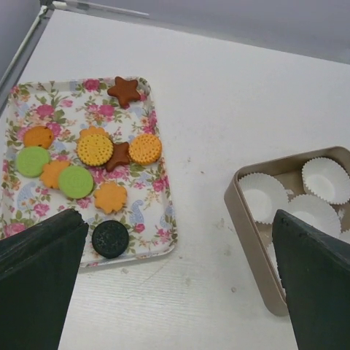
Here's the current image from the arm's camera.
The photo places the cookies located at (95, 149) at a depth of 435 millimeters.
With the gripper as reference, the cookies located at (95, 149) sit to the left.
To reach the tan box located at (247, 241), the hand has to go right.
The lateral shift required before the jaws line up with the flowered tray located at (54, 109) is 201 millimeters left.
